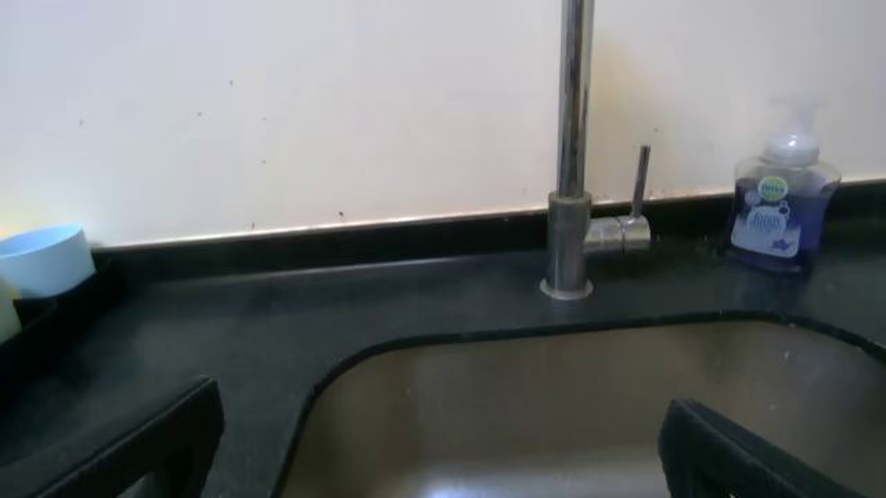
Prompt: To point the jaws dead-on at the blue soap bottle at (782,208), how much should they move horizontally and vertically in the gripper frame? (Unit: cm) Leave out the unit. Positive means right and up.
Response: 30.6, -8.2

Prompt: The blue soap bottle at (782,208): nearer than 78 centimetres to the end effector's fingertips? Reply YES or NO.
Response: YES

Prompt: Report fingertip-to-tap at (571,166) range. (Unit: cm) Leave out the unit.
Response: 31.8

